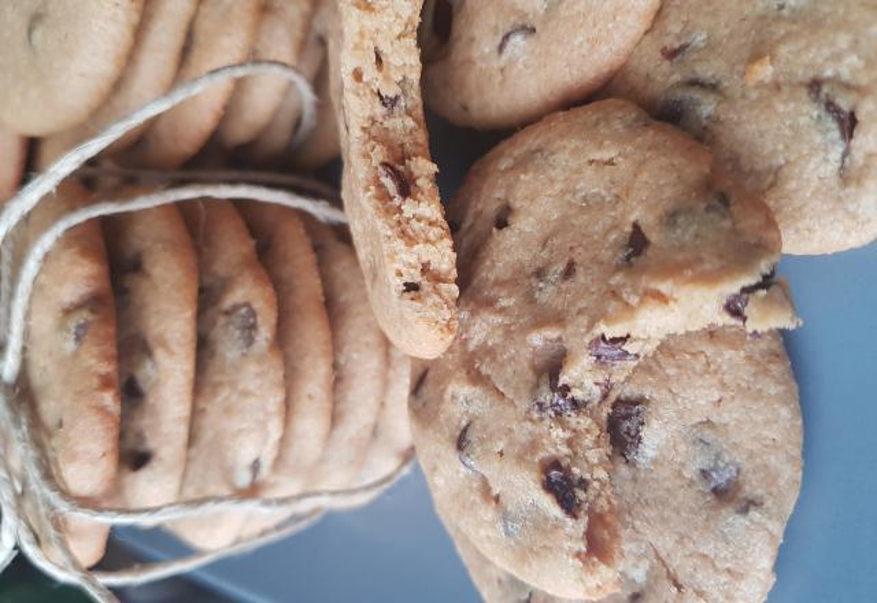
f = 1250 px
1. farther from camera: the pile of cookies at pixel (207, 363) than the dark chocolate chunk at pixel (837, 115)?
Yes
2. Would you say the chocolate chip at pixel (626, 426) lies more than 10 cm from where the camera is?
Yes
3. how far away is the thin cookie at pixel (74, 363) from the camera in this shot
20.6 cm
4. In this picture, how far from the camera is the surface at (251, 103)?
22.2 cm
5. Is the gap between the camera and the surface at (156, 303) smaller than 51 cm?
Yes
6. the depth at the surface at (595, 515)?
18.8 cm
